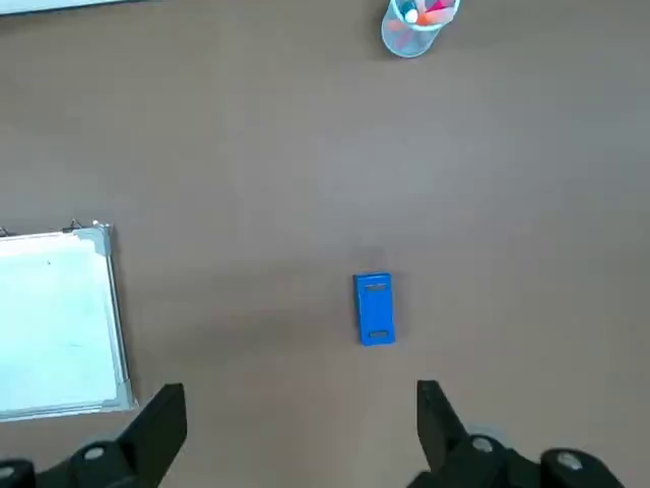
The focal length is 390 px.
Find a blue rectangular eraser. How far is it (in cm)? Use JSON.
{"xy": [373, 287], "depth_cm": 59.5}
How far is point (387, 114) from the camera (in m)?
0.602
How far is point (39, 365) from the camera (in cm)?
62.7
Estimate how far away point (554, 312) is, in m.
0.627
